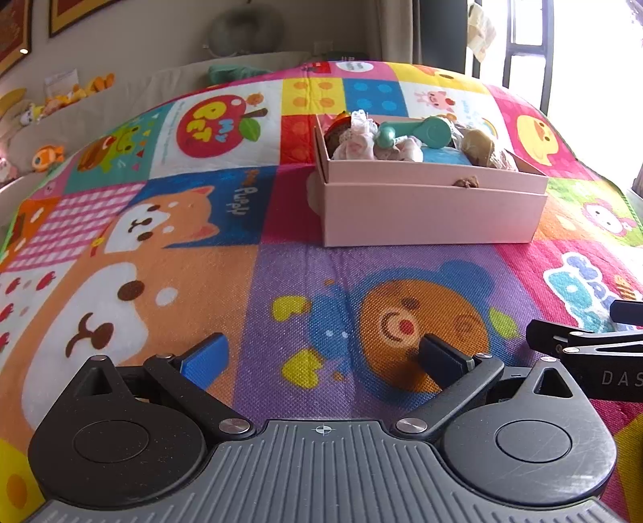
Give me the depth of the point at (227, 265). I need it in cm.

about 21 cm

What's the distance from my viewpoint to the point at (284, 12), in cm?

about 93 cm

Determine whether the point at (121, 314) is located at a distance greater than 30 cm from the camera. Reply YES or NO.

NO

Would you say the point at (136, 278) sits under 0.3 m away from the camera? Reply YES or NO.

YES

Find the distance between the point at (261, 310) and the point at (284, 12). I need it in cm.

about 133 cm

